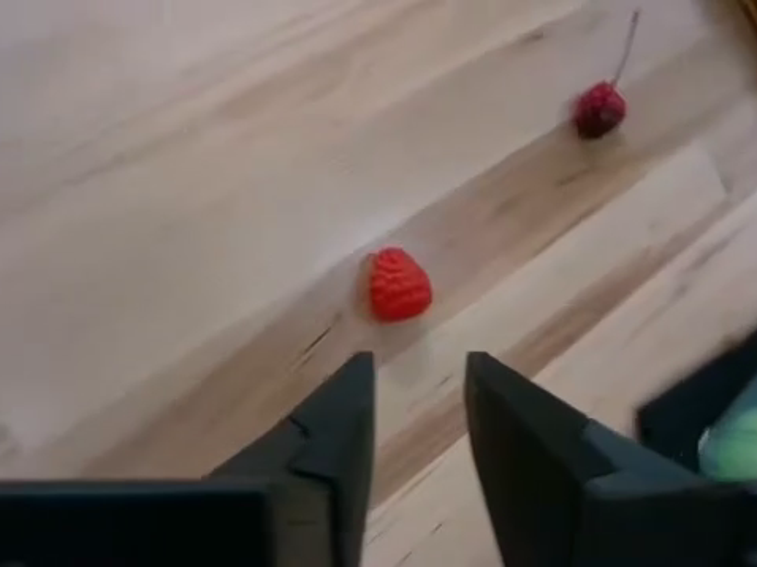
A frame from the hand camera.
Operator: Let me know the depth of the small bumpy red raspberry at <401, 295>. Use millimetres. Number only.
Robot: 188
Operator: open gripper how much for the small bumpy red raspberry at <401, 295> in millimetres? Number only.
Robot: 22
